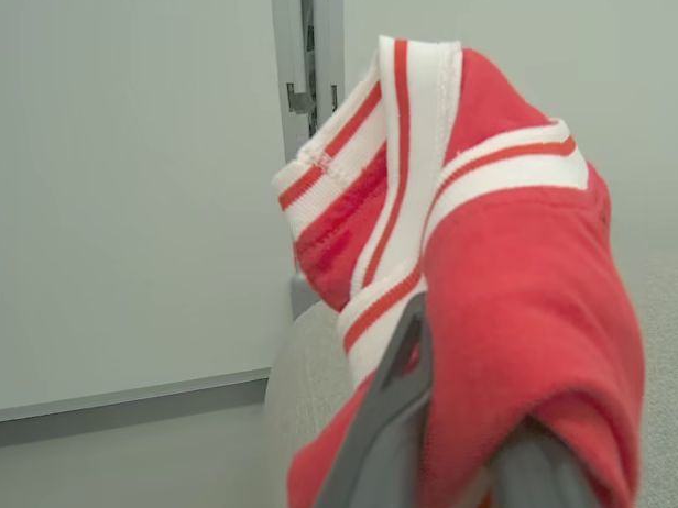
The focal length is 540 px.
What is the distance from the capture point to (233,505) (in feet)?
2.301

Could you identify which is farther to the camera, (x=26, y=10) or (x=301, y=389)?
(x=26, y=10)

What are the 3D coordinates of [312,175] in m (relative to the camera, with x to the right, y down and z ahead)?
(-0.007, -0.021, 0.151)

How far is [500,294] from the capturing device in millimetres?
83

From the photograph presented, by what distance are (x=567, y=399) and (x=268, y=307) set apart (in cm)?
77.1

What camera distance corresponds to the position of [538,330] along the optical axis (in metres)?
0.076

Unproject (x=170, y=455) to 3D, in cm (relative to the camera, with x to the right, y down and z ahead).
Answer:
(-22.9, 28.0, 78.5)

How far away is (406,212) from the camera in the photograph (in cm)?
12.9

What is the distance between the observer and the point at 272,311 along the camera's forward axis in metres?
0.833

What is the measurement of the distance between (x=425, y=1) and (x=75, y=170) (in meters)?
0.476

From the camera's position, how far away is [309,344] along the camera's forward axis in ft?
1.494

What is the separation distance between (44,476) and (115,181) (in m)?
0.398

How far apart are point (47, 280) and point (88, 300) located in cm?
5.3

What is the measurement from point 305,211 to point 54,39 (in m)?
0.619

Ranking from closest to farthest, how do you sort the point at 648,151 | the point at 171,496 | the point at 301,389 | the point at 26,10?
the point at 301,389 < the point at 26,10 < the point at 171,496 < the point at 648,151

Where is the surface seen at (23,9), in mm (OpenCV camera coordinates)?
(-329, -259, 628)

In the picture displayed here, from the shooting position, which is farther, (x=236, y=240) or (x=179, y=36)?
(x=236, y=240)

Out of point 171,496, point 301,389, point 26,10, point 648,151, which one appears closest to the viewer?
point 301,389

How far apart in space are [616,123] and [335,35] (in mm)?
453

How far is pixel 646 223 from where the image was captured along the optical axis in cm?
88.0

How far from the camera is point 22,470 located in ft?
2.550

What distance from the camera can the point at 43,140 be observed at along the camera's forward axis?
687 millimetres

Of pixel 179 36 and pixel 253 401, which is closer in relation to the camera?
pixel 179 36
